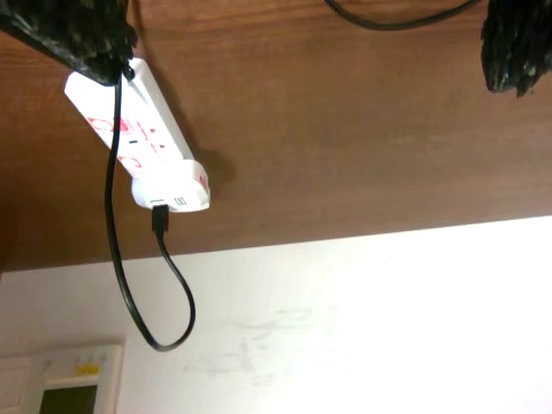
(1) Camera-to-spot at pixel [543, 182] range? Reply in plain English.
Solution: Its depth is about 0.493 m.
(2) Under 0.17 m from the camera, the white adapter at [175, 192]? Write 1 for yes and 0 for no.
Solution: 0
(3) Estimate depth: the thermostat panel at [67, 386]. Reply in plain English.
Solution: Close to 0.562 m.
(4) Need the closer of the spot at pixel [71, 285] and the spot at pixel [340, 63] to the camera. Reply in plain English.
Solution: It's the spot at pixel [340, 63].
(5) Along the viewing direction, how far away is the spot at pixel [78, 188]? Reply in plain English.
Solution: Roughly 0.457 m.
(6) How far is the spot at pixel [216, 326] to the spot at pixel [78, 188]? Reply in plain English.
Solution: It comes to 0.283 m.
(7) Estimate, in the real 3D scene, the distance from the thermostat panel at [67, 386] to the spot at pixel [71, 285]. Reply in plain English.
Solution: Straight line: 0.164 m.
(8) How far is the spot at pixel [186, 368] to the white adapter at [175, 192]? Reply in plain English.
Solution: I get 0.323 m.
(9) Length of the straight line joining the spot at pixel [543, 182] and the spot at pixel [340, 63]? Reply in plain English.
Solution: Best guess: 0.379 m.
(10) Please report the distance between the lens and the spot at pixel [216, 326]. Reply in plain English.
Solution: It's roughly 0.587 m from the lens.
